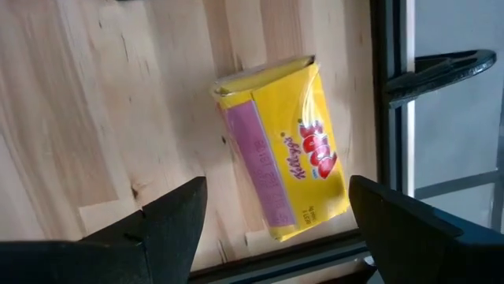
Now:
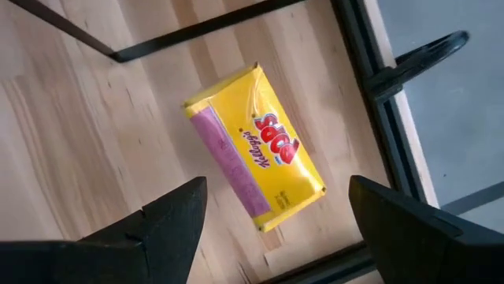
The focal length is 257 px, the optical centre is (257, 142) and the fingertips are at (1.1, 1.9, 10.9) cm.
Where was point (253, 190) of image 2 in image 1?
[280, 201]
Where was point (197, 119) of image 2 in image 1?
[234, 113]
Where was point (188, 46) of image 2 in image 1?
out of view
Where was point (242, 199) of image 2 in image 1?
[266, 207]
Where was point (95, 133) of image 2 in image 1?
[76, 80]
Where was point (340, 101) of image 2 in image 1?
[352, 97]
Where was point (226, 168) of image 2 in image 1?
[256, 172]
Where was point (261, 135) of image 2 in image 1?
[304, 144]
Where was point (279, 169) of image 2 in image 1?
[314, 183]
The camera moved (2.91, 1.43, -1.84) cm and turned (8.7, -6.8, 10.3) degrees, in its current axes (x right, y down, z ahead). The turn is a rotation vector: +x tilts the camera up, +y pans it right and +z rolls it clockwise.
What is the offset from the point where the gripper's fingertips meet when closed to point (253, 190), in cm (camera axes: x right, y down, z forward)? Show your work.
Match in image 1: (280, 201)
Lens distortion: small
Corrected for the turn = (280, 201) rotated by (-8.7, 6.8, -10.3) degrees = (328, 237)
Shift in x = 328 − 253 = 75 px
Pixels from centre = 328 − 257 = 71 px
Depth = (focal length × move right − pixels from centre × move ahead) / shift = (257 × 2.91 − 71 × (-1.84)) / 75 = (747.87 − (-130.64)) / 75 = 878.51 / 75 = 11.7 cm
Right of the camera = (x − centre x) × depth / focal length = (253 − 257) × 11.7 / 257 = -0.2 cm
Down from the camera = (y − centre y) × depth / focal length = (190 − 142) × 11.7 / 257 = 2.2 cm
Offset = (right, down, depth) − fingertips = (-0.2, 2.2, 11.7) − (1.1, 1.9, 10.9) = (-1.3, 0.3, 0.8) cm
Between the fingers? maybe
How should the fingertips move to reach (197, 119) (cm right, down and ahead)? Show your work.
Match in image 1: (234, 113)
Lens distortion: small
Corrected for the turn = (234, 113) rotated by (-8.7, 6.8, -10.3) degrees = (263, 154)
Shift in x = 263 − 197 = 66 px
Pixels from centre = 263 − 257 = 6 px
Depth = (focal length × move right − pixels from centre × move ahead) / shift = (257 × 2.91 − 6 × (-1.84)) / 66 = (747.87 − (-11.04)) / 66 = 758.91 / 66 = 11.5 cm
Right of the camera = (x − centre x) × depth / focal length = (197 − 257) × 11.5 / 257 = -2.7 cm
Down from the camera = (y − centre y) × depth / focal length = (119 − 142) × 11.5 / 257 = -1.0 cm
Offset = (right, down, depth) − fingertips = (-2.7, -1.0, 11.5) − (1.1, 1.9, 10.9) = (-3.8, -2.9, 0.6) cm
Between the fingers? no
